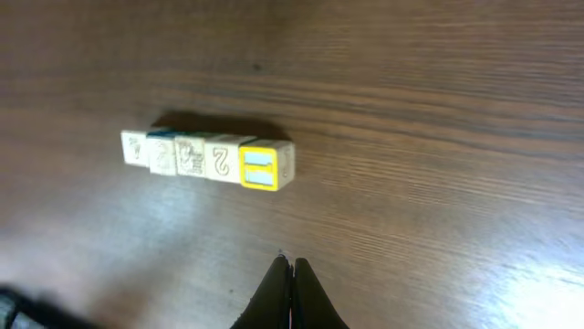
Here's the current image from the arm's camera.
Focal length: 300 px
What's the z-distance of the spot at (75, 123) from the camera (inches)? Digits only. 12.9
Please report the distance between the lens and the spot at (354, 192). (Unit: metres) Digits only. 0.214
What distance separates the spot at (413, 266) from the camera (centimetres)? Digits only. 20.8
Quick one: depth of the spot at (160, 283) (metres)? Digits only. 0.330
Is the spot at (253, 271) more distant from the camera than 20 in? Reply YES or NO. NO
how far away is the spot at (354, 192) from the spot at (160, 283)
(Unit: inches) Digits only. 9.9
